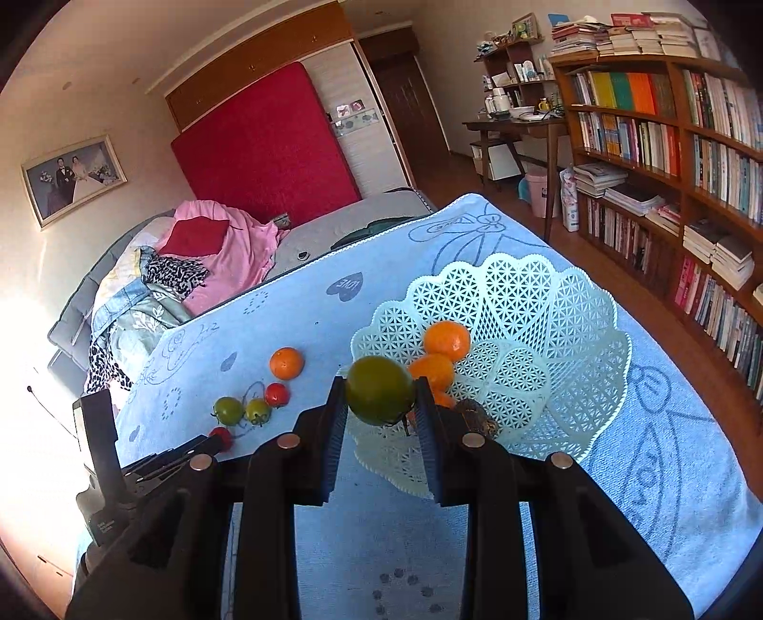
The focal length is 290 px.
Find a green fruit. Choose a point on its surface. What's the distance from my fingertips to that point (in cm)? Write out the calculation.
Where the fingertips would meet: pixel (380, 393), depth ≈ 12.9 cm
Green fruit: pixel (380, 390), depth ≈ 10.5 cm
Ahead = object depth - fingertip depth = 10.5 - 12.9 = -2.4 cm
Right of the fingertips ≈ 0.0 cm
Down from the fingertips ≈ -0.8 cm
Straight-line distance = sqrt(ahead^2 + right^2 + down^2) = sqrt((-2.4)^2 + 0.0^2 + (-0.8)^2) = 2.5 cm
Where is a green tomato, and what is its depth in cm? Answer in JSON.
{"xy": [258, 409], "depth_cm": 28.0}
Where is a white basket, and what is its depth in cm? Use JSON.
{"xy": [547, 362], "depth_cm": 21.0}
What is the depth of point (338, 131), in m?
2.822
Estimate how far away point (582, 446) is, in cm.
11.4
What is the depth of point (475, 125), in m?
1.951
